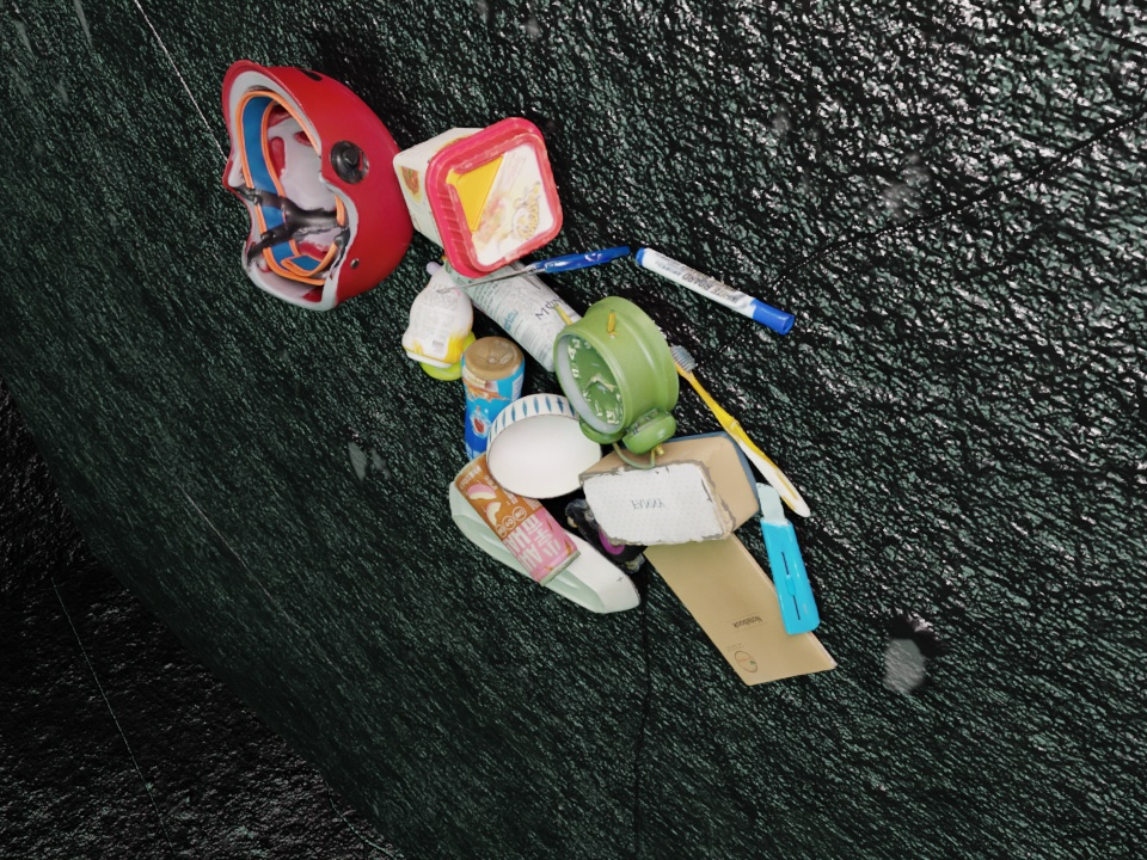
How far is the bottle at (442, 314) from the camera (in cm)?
110.0
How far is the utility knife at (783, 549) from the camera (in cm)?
99.2
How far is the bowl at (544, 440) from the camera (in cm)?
111.5
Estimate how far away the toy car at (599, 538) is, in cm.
118.9
